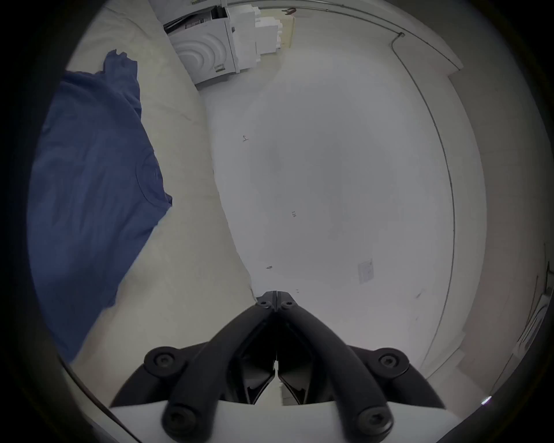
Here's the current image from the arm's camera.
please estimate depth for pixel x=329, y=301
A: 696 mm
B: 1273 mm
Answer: B
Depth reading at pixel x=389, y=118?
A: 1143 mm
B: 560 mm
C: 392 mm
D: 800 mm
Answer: A
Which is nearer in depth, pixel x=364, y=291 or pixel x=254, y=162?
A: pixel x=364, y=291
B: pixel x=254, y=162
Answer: B
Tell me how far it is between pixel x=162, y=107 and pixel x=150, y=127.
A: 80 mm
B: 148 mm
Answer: B
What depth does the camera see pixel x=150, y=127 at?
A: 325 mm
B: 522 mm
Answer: A
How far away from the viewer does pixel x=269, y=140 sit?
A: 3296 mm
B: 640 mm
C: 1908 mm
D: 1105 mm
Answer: D
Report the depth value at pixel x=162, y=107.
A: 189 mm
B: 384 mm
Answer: B
